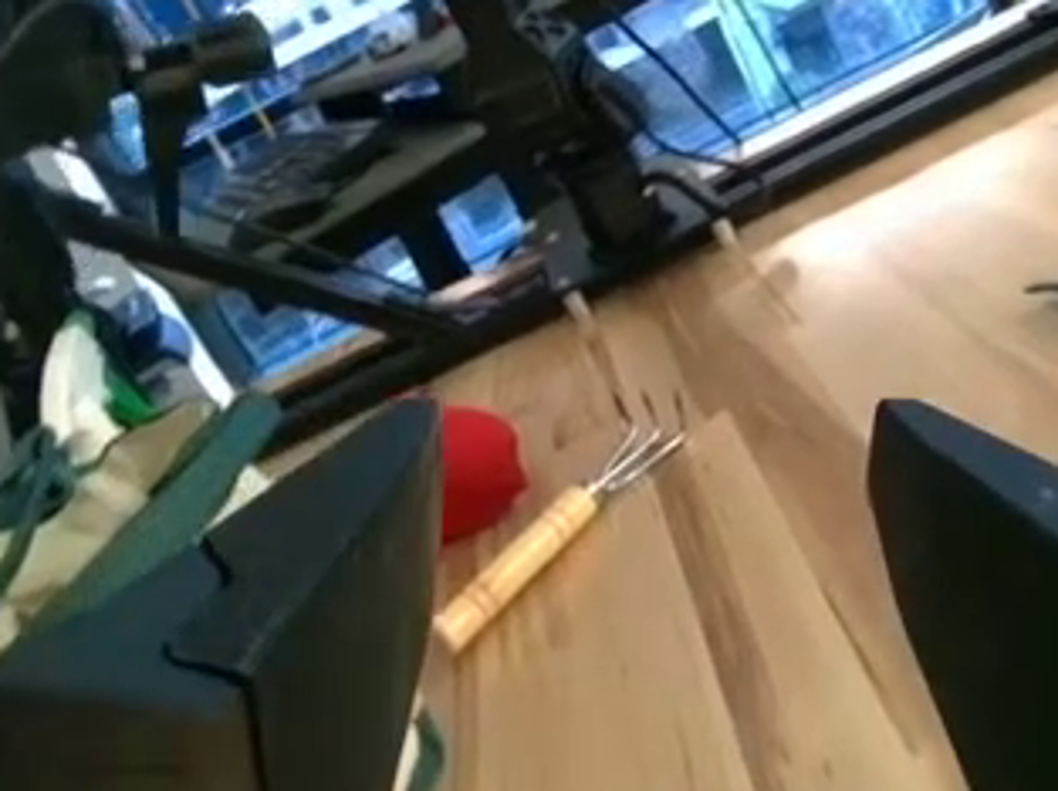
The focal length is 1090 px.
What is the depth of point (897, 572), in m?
0.098
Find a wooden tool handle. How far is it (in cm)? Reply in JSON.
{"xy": [495, 586], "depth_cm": 45.0}
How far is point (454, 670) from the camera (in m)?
0.434
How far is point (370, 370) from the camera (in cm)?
75.4
